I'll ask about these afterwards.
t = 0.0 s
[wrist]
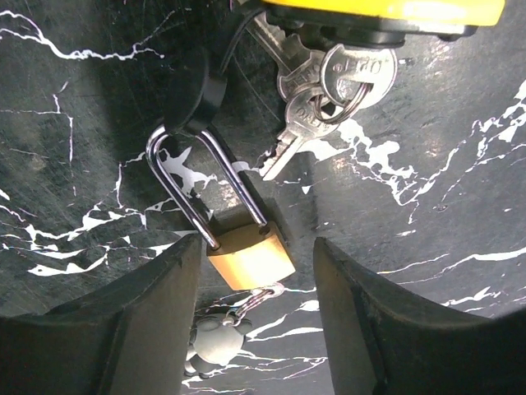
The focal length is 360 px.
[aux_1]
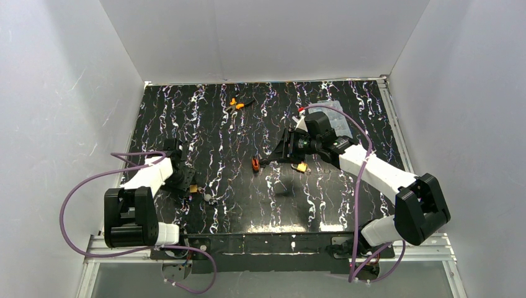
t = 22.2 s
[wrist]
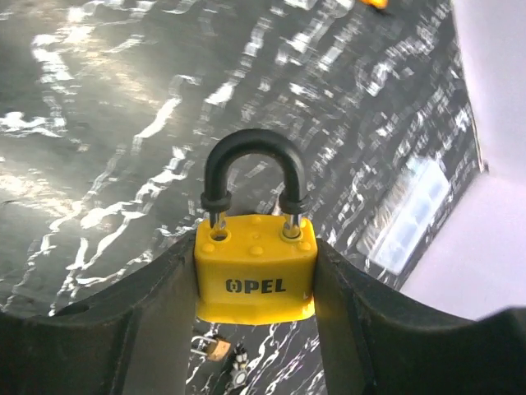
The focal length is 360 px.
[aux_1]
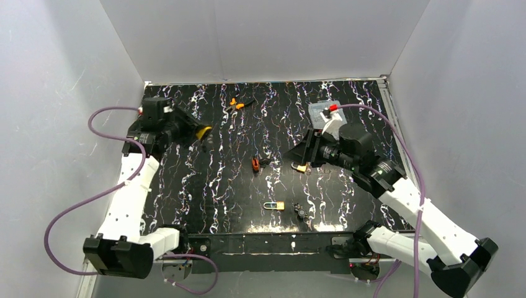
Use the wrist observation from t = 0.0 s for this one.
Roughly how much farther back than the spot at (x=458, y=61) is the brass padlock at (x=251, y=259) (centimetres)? The additional distance from the camera to the brass padlock at (x=251, y=259), beyond the spot at (x=458, y=61), is 3.1 cm.
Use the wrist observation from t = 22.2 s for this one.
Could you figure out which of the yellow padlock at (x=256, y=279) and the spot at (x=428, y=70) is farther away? Between the yellow padlock at (x=256, y=279) and the spot at (x=428, y=70), the greater distance from the camera belongs to the spot at (x=428, y=70).
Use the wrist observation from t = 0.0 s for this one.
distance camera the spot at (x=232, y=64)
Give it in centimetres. Relative to the camera, the spot at (x=232, y=64) sits at a depth of 10.1 cm.
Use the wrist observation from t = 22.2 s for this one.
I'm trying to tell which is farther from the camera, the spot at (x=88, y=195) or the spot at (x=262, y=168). Of the pair the spot at (x=88, y=195) and the spot at (x=262, y=168), the one farther out is the spot at (x=262, y=168).
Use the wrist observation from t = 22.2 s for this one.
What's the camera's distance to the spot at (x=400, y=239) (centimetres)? The estimated depth of the spot at (x=400, y=239) from the camera is 65.7 cm.
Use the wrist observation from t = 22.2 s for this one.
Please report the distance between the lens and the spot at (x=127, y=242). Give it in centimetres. The estimated depth of the spot at (x=127, y=242) from the camera is 34.0 cm.
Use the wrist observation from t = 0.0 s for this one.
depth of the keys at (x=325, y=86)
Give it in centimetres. The depth of the keys at (x=325, y=86) is 9.1 cm.
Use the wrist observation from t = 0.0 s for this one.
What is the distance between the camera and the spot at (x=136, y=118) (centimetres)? The range from the camera to the spot at (x=136, y=118) is 11.0 cm.
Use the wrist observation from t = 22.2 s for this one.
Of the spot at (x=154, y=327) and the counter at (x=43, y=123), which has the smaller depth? The spot at (x=154, y=327) and the counter at (x=43, y=123) differ in depth, and the closer of them is the spot at (x=154, y=327).
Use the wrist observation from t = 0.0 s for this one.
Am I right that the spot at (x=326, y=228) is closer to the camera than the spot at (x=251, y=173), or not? nope
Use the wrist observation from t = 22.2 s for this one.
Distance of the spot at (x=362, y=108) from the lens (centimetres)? The camera depth at the spot at (x=362, y=108) is 49.1 cm.
